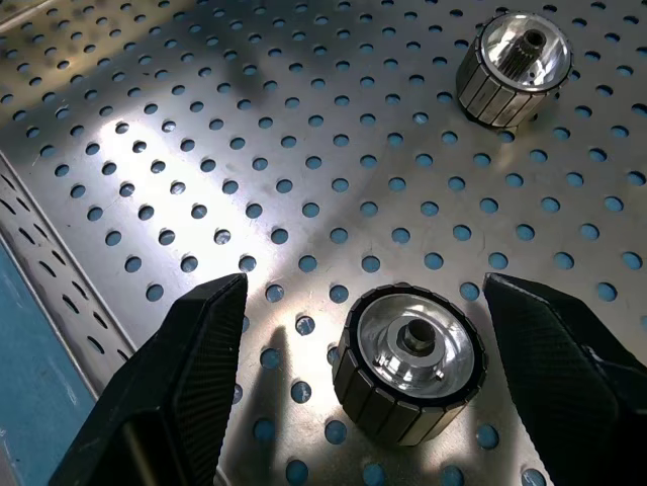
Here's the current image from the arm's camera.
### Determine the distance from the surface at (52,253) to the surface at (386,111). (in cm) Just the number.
13.7

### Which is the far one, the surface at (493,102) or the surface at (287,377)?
surface at (493,102)

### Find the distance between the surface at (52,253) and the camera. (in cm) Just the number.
13.8

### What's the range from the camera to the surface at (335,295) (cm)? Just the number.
13.0

